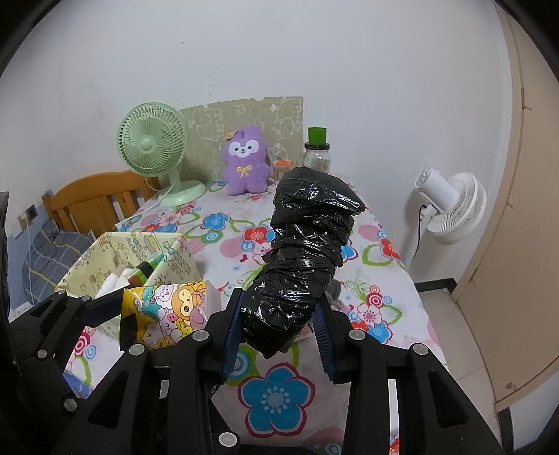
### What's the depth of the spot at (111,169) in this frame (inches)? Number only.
27.0

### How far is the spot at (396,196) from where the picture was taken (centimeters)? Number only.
75.9

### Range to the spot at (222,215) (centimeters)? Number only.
52.8

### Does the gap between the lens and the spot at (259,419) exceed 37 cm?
No.

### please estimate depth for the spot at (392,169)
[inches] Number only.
27.4

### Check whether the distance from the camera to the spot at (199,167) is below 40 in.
Yes.

